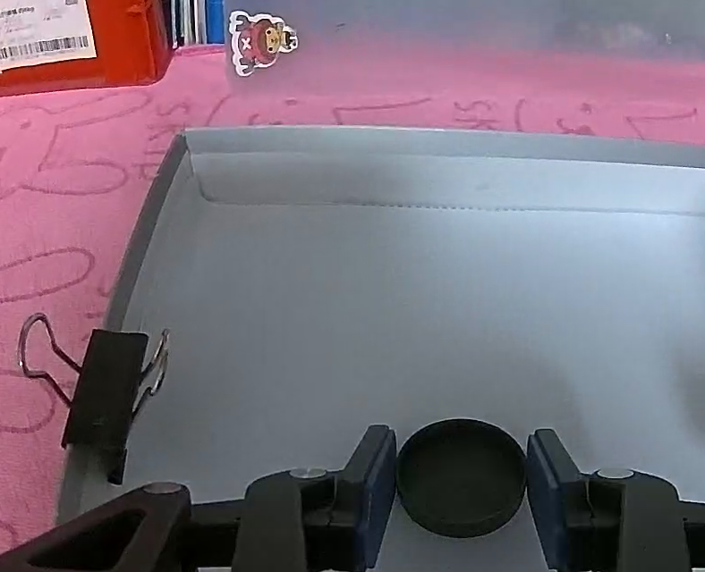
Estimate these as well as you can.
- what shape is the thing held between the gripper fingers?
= it's round, like a disc.
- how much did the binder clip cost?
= can't tell from the photo
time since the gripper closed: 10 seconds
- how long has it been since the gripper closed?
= it has been 10 seconds since the gripper closed.
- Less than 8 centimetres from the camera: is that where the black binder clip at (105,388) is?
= No.
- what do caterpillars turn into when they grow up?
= they turn into butterflies or moths.
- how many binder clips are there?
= there is one binder clip.
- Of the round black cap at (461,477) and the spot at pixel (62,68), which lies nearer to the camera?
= round black cap at (461,477)
